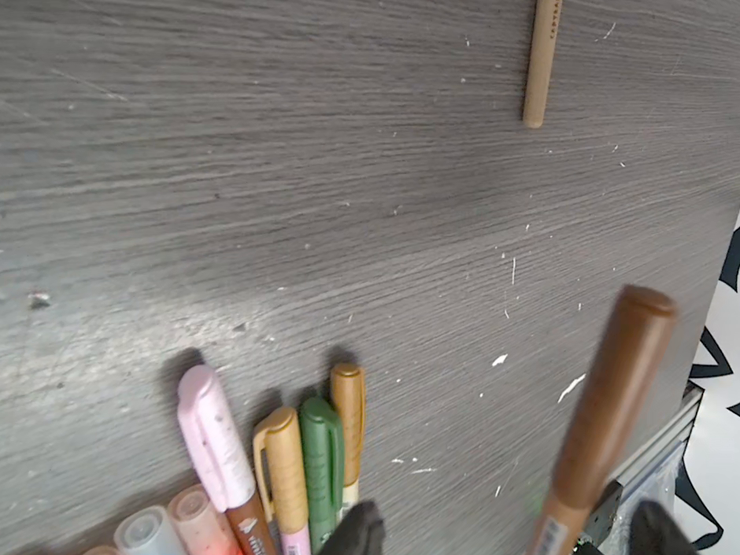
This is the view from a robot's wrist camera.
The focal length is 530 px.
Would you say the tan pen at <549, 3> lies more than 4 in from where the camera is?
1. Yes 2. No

1

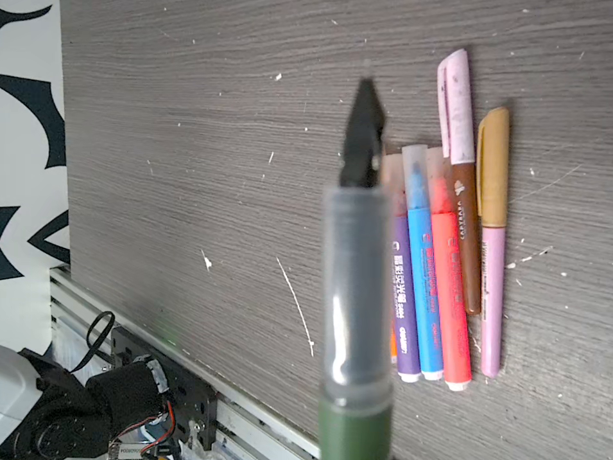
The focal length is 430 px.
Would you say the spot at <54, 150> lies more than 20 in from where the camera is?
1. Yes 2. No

1

